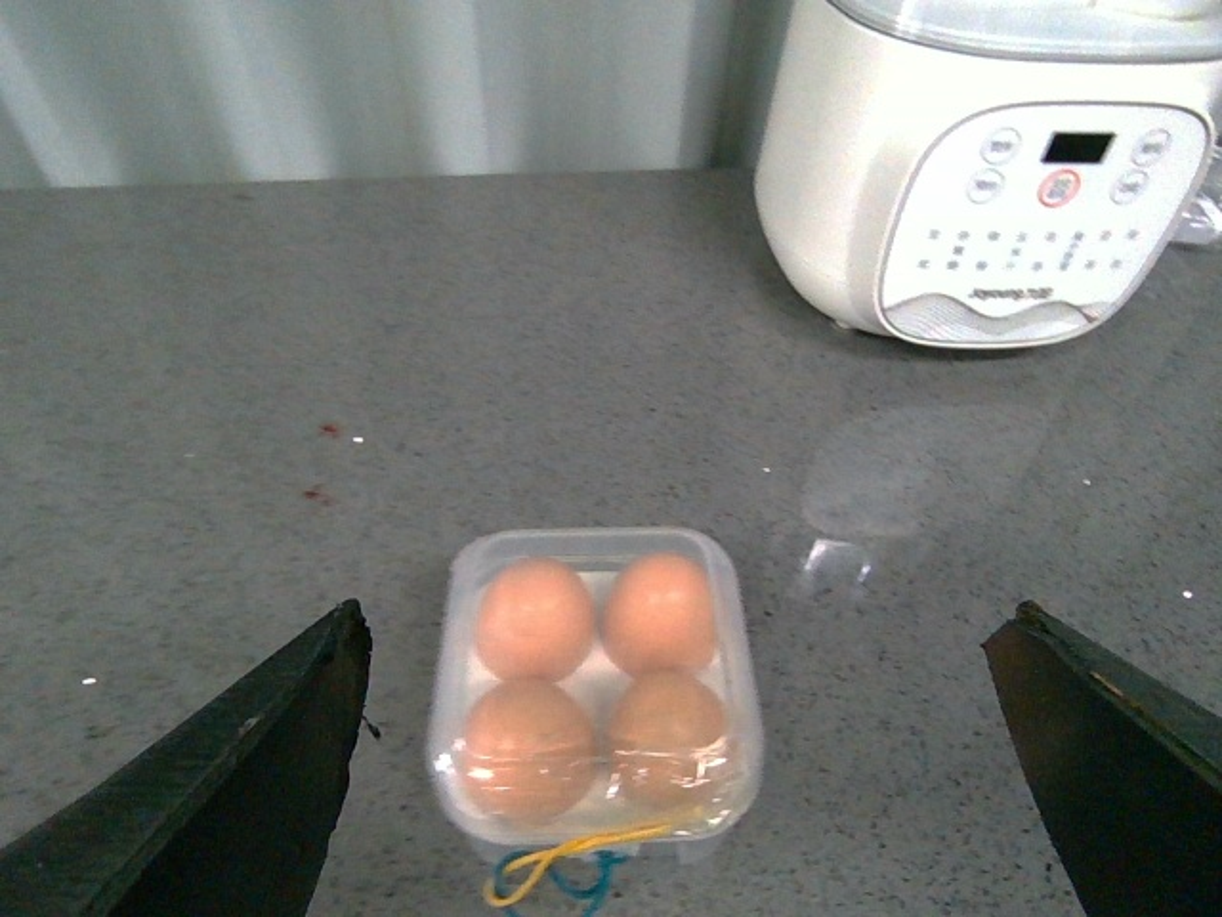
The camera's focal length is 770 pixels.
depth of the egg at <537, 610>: 24.4 centimeters.
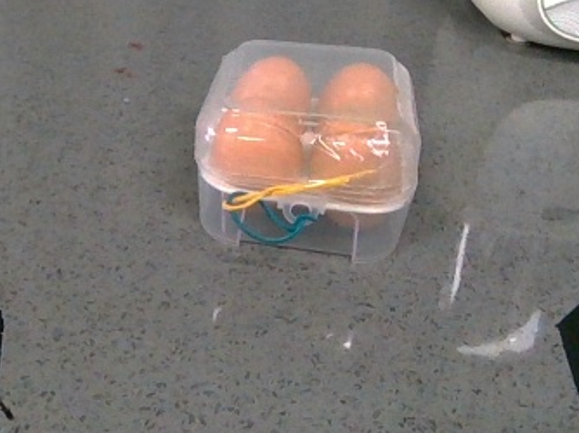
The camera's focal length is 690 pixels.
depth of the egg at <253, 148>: 29.2 centimeters.
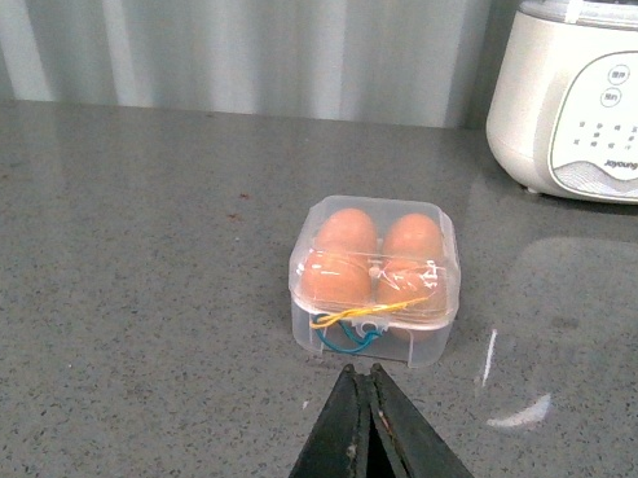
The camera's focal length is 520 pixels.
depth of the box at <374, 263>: 30.2 centimeters.
